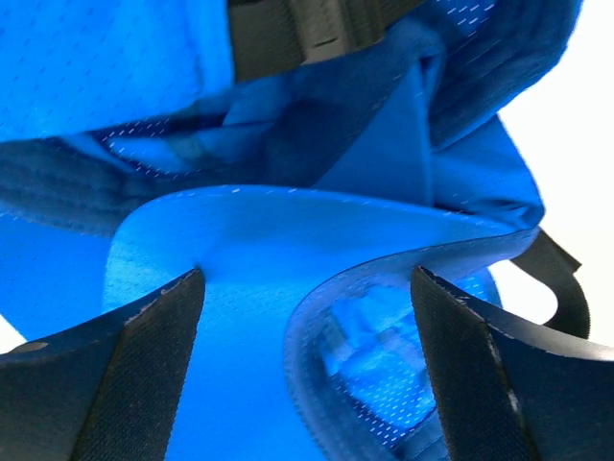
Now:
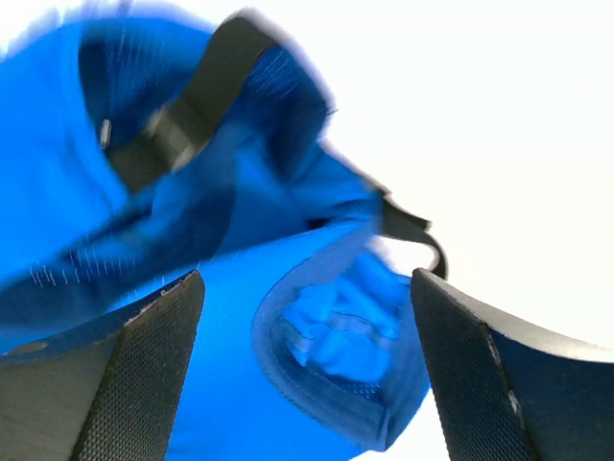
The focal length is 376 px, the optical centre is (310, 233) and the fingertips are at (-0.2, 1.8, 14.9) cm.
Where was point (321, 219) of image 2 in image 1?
[459, 209]
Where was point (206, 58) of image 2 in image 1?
out of view
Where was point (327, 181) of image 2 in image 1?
[490, 163]
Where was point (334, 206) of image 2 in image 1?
[487, 200]
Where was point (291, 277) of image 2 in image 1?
[381, 264]
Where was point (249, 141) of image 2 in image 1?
[420, 67]
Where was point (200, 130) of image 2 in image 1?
[367, 20]
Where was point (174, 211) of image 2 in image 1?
[255, 129]
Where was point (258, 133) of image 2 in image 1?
[440, 58]
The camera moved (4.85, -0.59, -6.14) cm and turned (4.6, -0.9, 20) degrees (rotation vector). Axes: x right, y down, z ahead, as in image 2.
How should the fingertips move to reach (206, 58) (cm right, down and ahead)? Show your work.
Same point in image 1: out of view, so can't triangulate
Depth by eye ≈ 15.0 cm
Right of the camera = (x − centre x) × depth ÷ focal length = (206 − 310) × 15.0 ÷ 376 = -4.1 cm
Down from the camera = (y − centre y) × depth ÷ focal length = (58 − 233) × 15.0 ÷ 376 = -7.0 cm
Offset = (right, down, depth) − fingertips = (-4.1, -7.0, 15.0) − (-0.2, 1.8, 14.9) = (-3.9, -8.8, 0.1) cm
Would closing now pinch that exact spot? no
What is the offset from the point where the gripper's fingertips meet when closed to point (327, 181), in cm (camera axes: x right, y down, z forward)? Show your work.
Same point in image 1: (490, 163)
Lens distortion: small
Without the rotation = (490, 163) rotated by (-4.6, 0.9, -20) degrees = (465, 135)
Parallax in x = 465 − 327 = 138 px
Pixels from centre = 465 − 310 = 155 px
Depth = (focal length × move right − pixels from centre × move ahead) ÷ parallax = (376 × 4.85 − 155 × (-6.14)) ÷ 138 = (1823.6 − (-951.7)) ÷ 138 = 2775.3 ÷ 138 = 20.1 cm
Right of the camera = (x − centre x) × depth ÷ focal length = (327 − 310) × 20.1 ÷ 376 = 0.9 cm
Down from the camera = (y − centre y) × depth ÷ focal length = (181 − 233) × 20.1 ÷ 376 = -2.8 cm
Offset = (right, down, depth) − fingertips = (0.9, -2.8, 20.1) − (-0.2, 1.8, 14.9) = (1.1, -4.6, 5.2) cm
Would closing now pinch that exact spot? no
